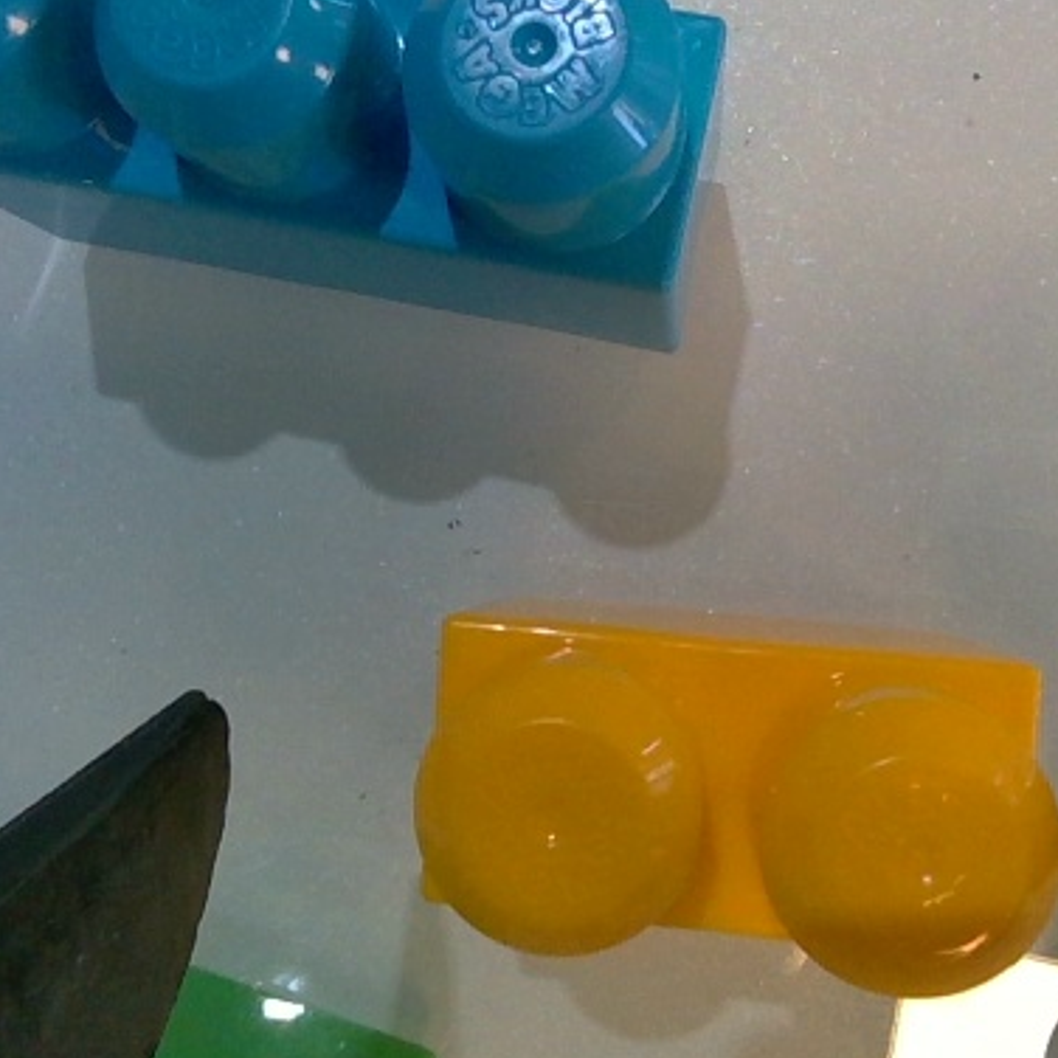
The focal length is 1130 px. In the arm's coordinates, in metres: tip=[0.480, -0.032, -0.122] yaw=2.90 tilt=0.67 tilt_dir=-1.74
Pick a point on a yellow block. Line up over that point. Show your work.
Yellow block: at (738, 800)
Spot straight below the gripper: (677, 739)
Error right in the picture ≈ 0.008 m
Error up in the picture ≈ -0.006 m
Picture right, in the arm's axes = (cos(yaw), sin(yaw)) = (cos(2.90), sin(2.90)) = (-0.971, 0.239)
Picture up, in the arm's axes = (-sin(yaw), cos(yaw)) = (-0.239, -0.971)
Move = error right × picture right + error up × picture up = 0.008 × (-0.971, 0.239) + (-0.006) × (-0.239, -0.971) = (-0.006, 0.008) m
Target = tip + move = (0.480, -0.032) + (-0.006, 0.008) = (0.474, -0.024) m
Length of the move = √((-0.006)² + 0.008²) = 0.010 m
Already lined up (within 0.02 m)? 0.010 < 0.02, so yes
